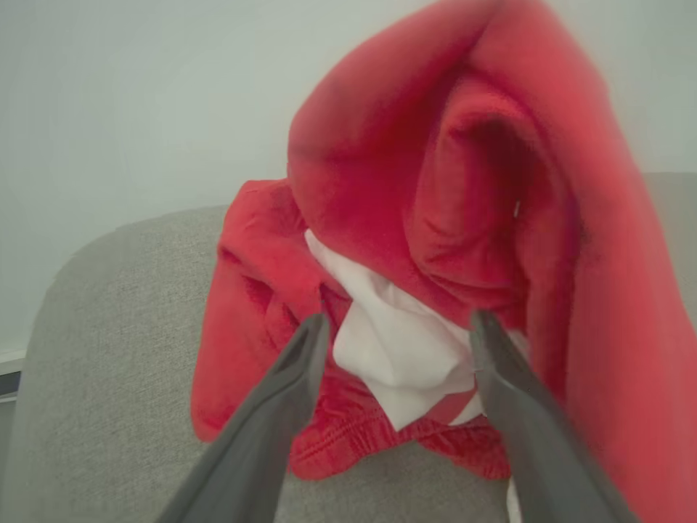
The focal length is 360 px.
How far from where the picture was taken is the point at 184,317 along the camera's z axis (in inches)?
8.06

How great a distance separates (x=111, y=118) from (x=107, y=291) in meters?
0.26

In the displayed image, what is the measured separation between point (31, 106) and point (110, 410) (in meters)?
0.36

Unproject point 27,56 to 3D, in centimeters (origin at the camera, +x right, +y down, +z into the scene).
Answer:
(-29.0, -18.6, 35.7)

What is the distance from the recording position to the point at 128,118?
1.375ft

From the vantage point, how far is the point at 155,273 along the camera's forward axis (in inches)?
9.38

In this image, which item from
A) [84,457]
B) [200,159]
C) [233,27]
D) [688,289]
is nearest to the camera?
[84,457]

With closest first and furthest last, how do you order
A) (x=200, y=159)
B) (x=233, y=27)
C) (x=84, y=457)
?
(x=84, y=457), (x=233, y=27), (x=200, y=159)

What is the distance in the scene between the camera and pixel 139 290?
0.757 ft

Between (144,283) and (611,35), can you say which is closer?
(144,283)

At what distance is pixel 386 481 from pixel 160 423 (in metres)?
0.10

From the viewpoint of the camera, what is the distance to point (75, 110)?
15.68 inches

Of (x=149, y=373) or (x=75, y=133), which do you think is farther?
(x=75, y=133)

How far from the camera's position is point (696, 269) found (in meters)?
0.22

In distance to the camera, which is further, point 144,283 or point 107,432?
point 144,283

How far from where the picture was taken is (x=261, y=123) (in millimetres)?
467

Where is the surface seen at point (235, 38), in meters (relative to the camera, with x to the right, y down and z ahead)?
(-0.116, -0.231, 0.399)

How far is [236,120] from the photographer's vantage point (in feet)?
1.49

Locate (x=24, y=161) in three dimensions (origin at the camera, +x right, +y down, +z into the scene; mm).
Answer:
(-339, -104, 412)

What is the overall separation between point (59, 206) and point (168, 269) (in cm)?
32.0

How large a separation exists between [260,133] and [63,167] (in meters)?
0.21

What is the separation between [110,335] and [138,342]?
0.02 metres

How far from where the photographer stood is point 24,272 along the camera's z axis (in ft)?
1.62
